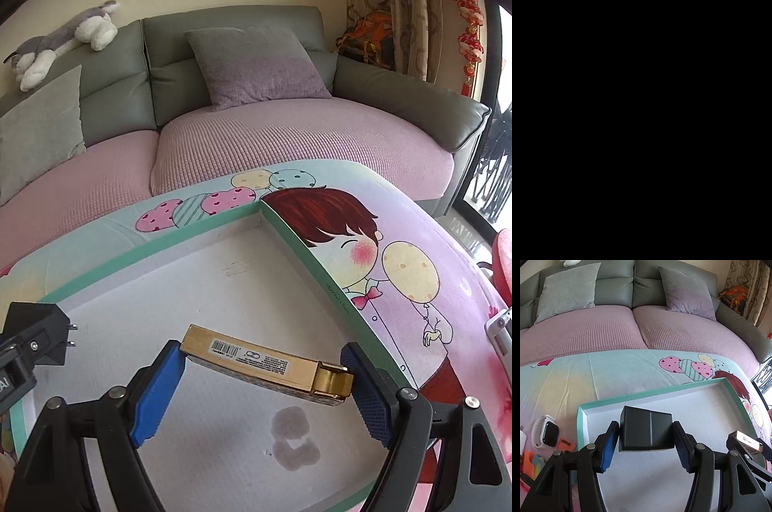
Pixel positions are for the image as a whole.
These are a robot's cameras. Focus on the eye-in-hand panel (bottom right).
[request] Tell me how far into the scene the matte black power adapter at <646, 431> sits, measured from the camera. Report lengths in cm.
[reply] 9.9 cm.
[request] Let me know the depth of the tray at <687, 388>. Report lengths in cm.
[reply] 20.6 cm.
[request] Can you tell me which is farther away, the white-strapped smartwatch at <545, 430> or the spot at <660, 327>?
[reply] The spot at <660, 327>.
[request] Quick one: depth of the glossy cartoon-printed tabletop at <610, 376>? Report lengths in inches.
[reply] 8.8 in.
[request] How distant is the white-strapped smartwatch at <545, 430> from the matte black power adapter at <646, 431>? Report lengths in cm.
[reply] 14.8 cm.
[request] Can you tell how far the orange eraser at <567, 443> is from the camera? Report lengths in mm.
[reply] 122 mm.
